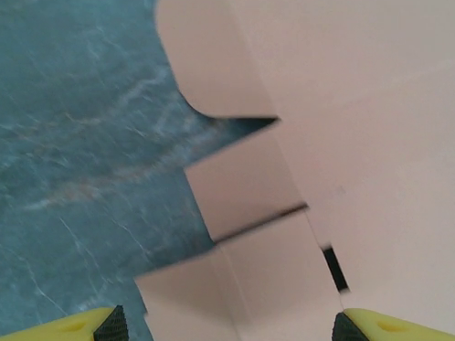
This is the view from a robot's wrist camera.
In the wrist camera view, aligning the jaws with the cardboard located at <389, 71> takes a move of 8 cm to the right and 5 cm up.
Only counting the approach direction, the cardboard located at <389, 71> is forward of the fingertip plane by 13 cm.
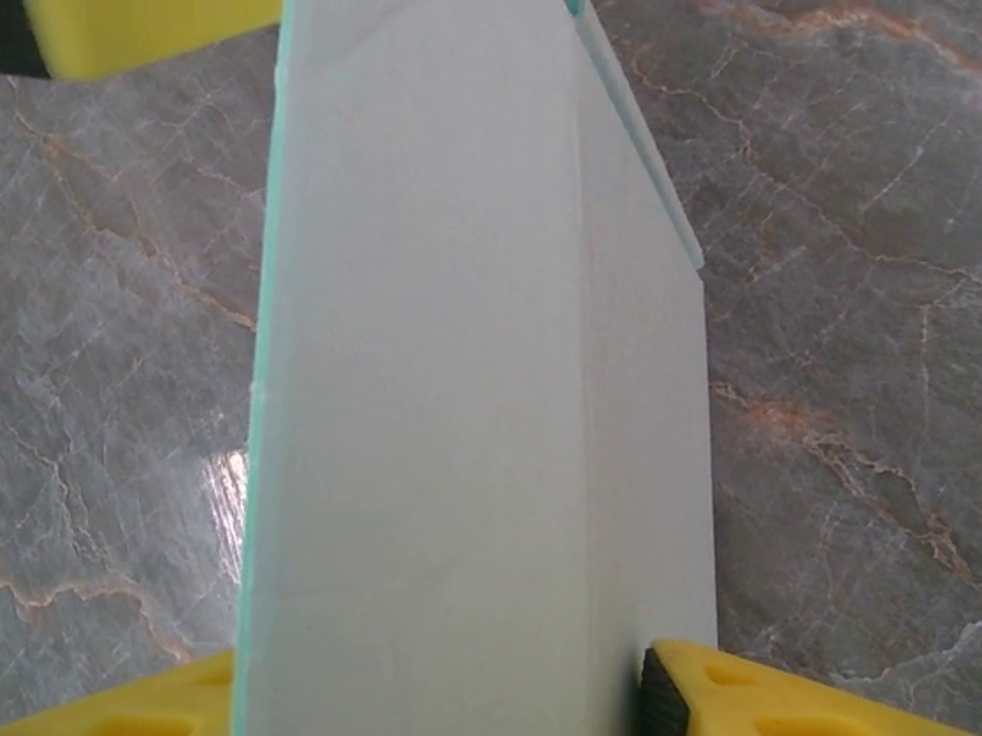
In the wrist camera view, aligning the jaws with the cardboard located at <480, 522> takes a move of 0 cm to the right and 4 cm up.
